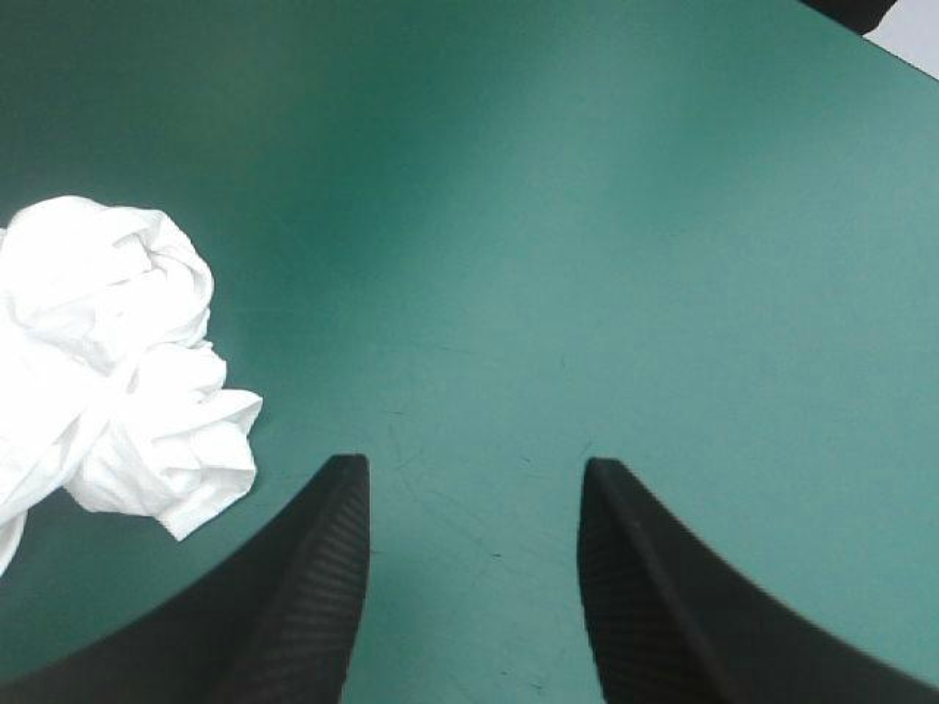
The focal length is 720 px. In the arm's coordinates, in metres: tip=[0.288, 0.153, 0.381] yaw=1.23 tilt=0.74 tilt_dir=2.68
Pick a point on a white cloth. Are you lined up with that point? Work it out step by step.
White cloth: at (119, 414)
Going straight down, the gripper lands at: (407, 569)
Error right in the picture ≈ -0.160 m
Error up in the picture ≈ 0.077 m
Picture right, in the arm's axes = (cos(yaw), sin(yaw)) = (cos(1.23), sin(1.23)) = (0.334, 0.942)
Picture up, in the arm's axes = (-sin(yaw), cos(yaw)) = (-0.942, 0.334)
Move = error right × picture right + error up × picture up = -0.160 × (0.334, 0.942) + 0.077 × (-0.942, 0.334) = (-0.126, -0.125) m
Target = tip + move = (0.288, 0.153) + (-0.126, -0.125) = (0.162, 0.028) m
Length of the move = √((-0.126)² + (-0.125)²) = 0.177 m
Lined up (within 0.02 m)? 0.177 ≥ 0.02, so no
